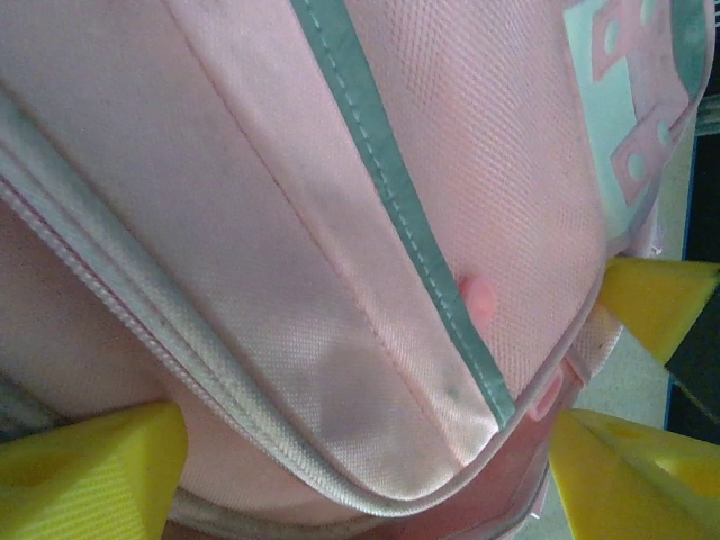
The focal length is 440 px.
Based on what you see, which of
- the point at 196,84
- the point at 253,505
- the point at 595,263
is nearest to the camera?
the point at 196,84

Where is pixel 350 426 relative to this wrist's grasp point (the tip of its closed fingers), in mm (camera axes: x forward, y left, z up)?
(6, 3, -1)

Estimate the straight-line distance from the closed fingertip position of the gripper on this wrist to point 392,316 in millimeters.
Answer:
26

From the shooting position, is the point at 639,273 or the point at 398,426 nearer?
the point at 398,426

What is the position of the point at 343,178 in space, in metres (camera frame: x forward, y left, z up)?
(0.091, 0.003, 0.019)

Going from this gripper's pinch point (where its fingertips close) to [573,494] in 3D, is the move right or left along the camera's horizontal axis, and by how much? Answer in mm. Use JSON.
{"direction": "right", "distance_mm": 41}

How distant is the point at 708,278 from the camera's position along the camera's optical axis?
0.145 metres

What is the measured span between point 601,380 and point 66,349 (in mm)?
419

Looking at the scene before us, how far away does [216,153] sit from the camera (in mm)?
77

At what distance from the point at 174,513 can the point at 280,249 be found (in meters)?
0.066

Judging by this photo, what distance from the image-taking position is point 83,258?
68mm

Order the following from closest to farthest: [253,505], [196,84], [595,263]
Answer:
1. [196,84]
2. [253,505]
3. [595,263]

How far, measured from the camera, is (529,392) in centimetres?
13.9

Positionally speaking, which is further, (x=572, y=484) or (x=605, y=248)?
(x=605, y=248)

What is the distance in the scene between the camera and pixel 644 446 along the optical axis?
72 mm

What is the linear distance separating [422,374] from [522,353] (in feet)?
0.153

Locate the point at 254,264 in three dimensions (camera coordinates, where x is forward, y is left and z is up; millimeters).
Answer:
(83, 20, 1)

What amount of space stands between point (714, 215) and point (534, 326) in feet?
2.024

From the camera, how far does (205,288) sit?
7.7cm

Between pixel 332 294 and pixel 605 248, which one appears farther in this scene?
pixel 605 248

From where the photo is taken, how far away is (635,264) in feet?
0.550

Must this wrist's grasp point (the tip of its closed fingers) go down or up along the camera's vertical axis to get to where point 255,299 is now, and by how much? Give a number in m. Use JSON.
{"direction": "up", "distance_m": 0.029}

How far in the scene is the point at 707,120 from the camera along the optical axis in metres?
0.581

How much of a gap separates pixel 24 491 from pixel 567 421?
92 millimetres

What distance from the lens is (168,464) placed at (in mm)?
88

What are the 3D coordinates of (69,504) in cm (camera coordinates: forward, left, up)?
(6.0, 4.0, -3.3)
